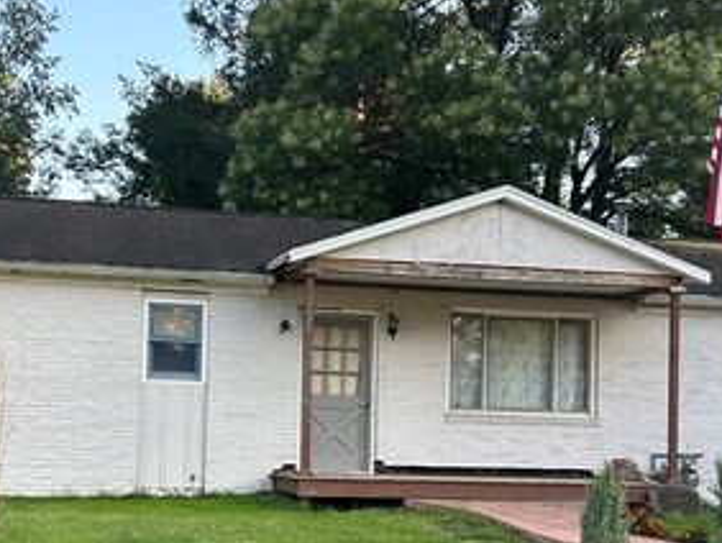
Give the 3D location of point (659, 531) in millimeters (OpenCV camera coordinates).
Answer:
(2724, 2371, 10481)

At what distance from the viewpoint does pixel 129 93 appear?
3040 centimetres

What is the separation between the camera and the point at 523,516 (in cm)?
1137

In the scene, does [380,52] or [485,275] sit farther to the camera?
[380,52]

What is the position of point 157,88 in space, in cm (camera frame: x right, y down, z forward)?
(-504, -447, 2931)

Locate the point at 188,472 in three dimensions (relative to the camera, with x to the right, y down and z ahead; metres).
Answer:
(-2.08, 2.42, 13.79)

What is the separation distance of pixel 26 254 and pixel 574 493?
705 cm

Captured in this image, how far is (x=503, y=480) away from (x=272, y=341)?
3258mm

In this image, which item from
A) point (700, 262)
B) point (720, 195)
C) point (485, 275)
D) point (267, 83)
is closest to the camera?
point (720, 195)

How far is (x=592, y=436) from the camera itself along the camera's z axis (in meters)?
14.9

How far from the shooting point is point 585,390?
592 inches

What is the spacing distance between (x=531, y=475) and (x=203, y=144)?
15576 millimetres

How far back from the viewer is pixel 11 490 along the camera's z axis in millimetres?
13320

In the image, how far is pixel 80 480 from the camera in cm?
1350

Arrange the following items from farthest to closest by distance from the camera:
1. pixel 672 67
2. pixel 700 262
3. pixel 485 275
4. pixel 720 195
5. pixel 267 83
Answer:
pixel 267 83 → pixel 672 67 → pixel 700 262 → pixel 485 275 → pixel 720 195

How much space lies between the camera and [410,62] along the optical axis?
910 inches

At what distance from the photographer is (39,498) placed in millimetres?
13049

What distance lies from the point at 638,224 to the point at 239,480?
47.9 ft

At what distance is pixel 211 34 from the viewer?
100 ft

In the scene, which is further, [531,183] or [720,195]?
[531,183]

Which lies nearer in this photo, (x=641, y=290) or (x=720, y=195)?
(x=720, y=195)

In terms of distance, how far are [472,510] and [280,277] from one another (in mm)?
3954

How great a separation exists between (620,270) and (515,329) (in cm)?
161
